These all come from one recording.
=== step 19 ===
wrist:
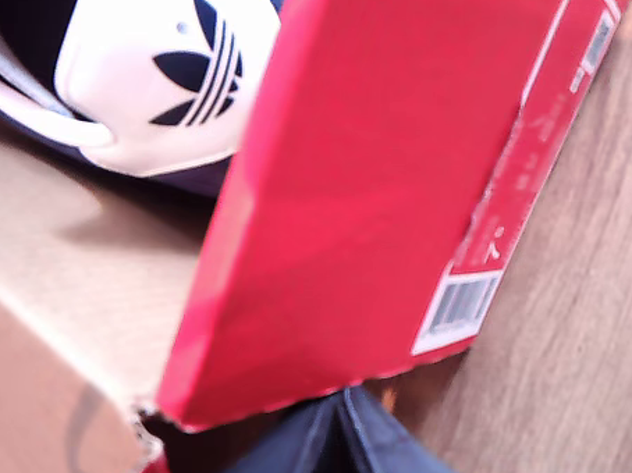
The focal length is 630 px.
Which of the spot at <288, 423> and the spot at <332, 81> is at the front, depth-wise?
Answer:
The spot at <332, 81>
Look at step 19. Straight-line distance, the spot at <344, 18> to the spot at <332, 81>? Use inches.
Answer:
0.3 inches
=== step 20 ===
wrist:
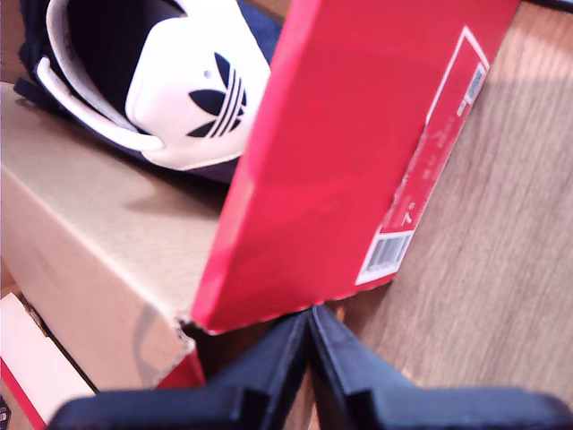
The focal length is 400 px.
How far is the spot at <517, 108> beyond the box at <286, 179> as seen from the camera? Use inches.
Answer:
2.8 inches
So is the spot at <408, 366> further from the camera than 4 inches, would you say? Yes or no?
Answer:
Yes
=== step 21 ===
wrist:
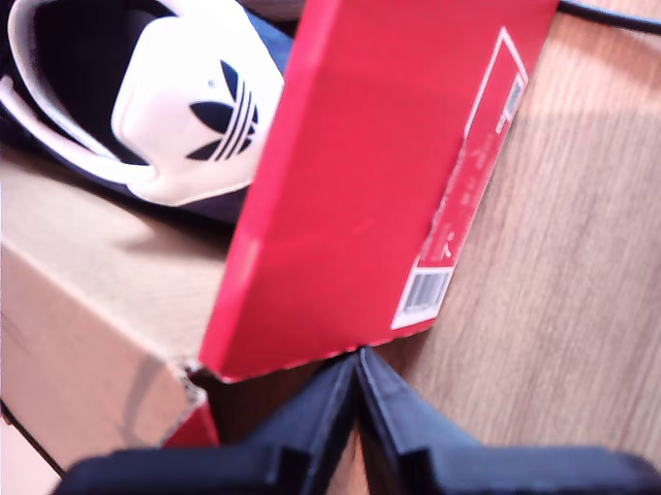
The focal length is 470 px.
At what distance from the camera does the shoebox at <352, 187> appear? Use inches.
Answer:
3.6 inches
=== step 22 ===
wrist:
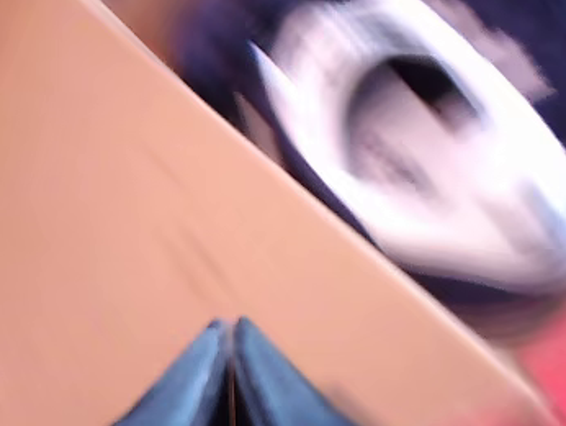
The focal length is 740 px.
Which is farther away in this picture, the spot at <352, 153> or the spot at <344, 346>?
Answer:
The spot at <352, 153>
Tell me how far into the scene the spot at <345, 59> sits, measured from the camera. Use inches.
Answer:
11.3 inches
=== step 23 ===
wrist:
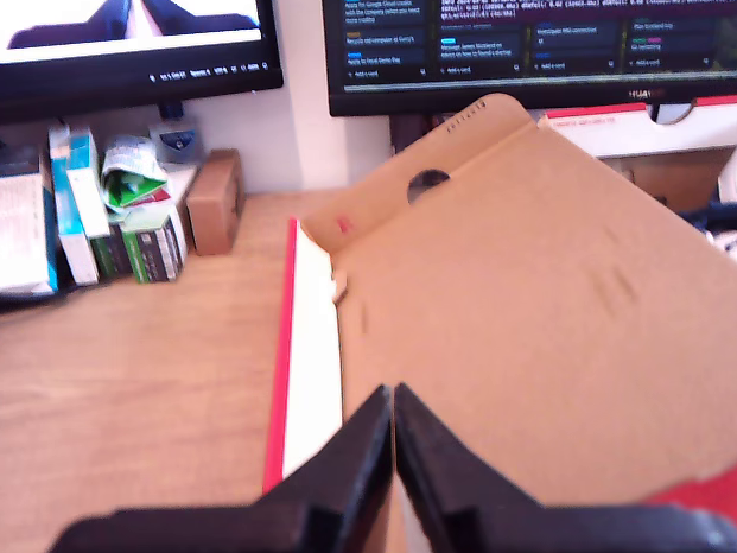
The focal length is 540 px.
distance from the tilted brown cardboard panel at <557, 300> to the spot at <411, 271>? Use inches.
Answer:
4.7 inches
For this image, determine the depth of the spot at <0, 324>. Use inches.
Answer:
15.9 inches
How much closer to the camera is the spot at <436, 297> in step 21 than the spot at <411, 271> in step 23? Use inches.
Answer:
7.7 inches
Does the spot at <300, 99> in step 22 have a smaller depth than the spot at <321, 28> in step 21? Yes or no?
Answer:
No
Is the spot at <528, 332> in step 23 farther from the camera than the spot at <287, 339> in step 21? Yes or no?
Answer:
Yes
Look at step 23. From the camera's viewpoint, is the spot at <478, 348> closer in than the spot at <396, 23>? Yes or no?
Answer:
Yes
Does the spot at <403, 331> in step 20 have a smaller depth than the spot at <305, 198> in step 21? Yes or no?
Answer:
No
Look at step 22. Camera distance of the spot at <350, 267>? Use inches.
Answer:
8.4 inches
